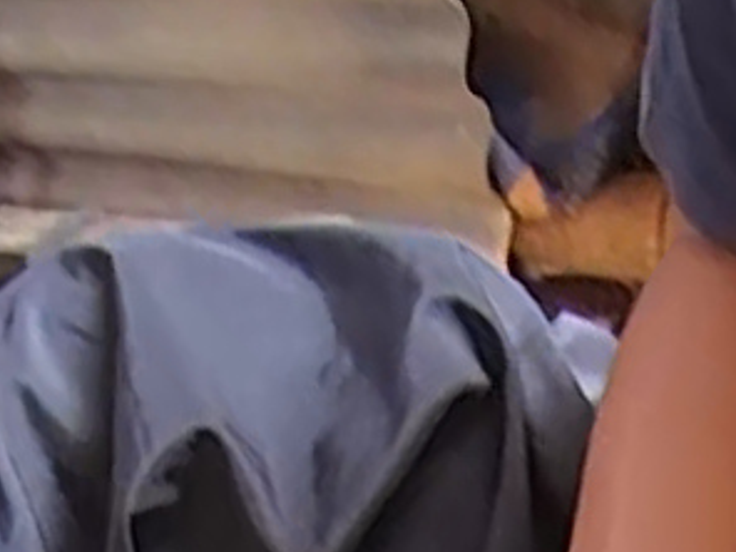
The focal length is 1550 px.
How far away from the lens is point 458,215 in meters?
1.070

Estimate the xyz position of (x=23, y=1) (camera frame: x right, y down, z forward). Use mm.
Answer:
(-263, -209, 1159)

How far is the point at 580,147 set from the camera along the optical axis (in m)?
1.086

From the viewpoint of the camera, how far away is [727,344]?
1.281ft

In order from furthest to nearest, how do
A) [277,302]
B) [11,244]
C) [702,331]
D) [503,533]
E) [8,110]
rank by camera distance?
[8,110] → [11,244] → [277,302] → [503,533] → [702,331]

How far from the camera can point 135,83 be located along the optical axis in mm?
1136

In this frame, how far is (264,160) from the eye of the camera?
3.780 feet

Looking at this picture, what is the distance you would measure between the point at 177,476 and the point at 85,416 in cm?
6.7

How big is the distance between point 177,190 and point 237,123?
0.282 ft

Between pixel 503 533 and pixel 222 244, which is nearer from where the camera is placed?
pixel 503 533

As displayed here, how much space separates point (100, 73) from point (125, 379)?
0.681 m

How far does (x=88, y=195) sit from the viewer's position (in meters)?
1.270

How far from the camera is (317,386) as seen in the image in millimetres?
525

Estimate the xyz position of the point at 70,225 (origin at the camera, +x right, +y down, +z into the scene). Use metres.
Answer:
(-0.183, -0.031, 0.946)

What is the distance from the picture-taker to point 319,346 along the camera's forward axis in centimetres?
53.4

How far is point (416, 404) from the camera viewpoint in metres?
0.486

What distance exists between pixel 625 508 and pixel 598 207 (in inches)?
28.51

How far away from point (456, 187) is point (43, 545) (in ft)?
1.951

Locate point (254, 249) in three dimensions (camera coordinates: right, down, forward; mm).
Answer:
(-41, -9, 563)

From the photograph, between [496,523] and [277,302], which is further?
[277,302]

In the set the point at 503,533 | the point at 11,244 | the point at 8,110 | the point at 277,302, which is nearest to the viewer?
the point at 503,533

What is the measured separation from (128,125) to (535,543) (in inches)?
30.43

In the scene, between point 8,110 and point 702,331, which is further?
point 8,110
